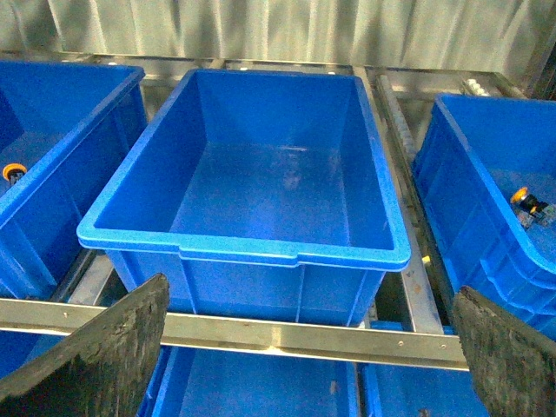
How far is the empty smooth-fronted bin @ column 253, row 192 from me, looking through this camera?
A) 1498 millimetres
B) 3285 millimetres
C) 683 millimetres
D) 7207 millimetres
Answer:
C
How far is pixel column 480, row 364 from me, looking through this camera?
A) 226 millimetres
B) 88 millimetres
C) 55 millimetres
D) 141 millimetres
Answer:
B
How far is pixel column 264, row 215 from me, looking through this camera?
A) 397 millimetres
B) 999 millimetres
C) 630 millimetres
D) 1583 millimetres
Answer:
C
How far is pixel column 113, row 387 from me, looking through this camera?
A) 40 millimetres
B) 140 millimetres
C) 260 millimetres
D) 75 millimetres
Answer:
D
How far is pixel column 347, row 268 from me, looking through this camera?
A) 375 millimetres
B) 822 millimetres
Answer:
A
How far is pixel column 514, row 258 from me, looking through this camera?
A) 376 millimetres
B) 214 millimetres
Answer:
A
Quick one: pixel column 307, row 231 or pixel column 30, row 283, which is farther out from the camera?
A) pixel column 30, row 283
B) pixel column 307, row 231
Answer:
B
